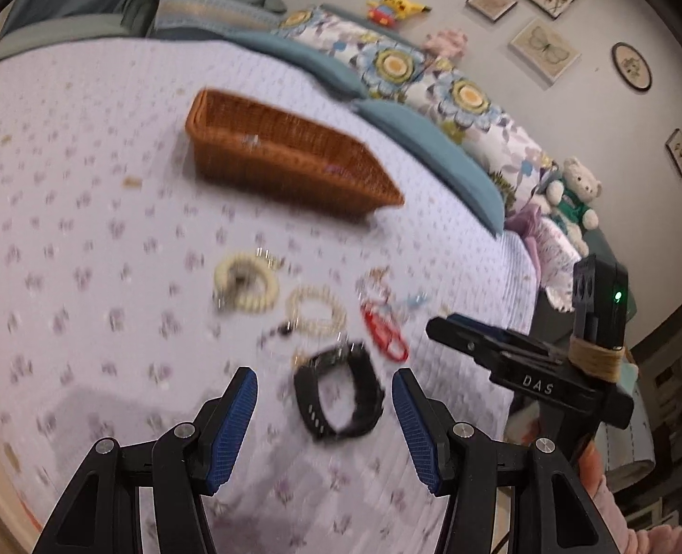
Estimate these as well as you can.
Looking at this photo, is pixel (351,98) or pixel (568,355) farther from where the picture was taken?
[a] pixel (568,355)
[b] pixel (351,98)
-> [b]
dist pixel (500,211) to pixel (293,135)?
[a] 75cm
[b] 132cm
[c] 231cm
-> [a]
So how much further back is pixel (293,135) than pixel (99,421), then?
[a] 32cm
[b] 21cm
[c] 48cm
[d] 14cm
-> [a]
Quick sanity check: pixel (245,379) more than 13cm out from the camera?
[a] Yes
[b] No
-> [b]
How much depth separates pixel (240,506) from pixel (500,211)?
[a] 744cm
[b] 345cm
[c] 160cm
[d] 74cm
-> [d]
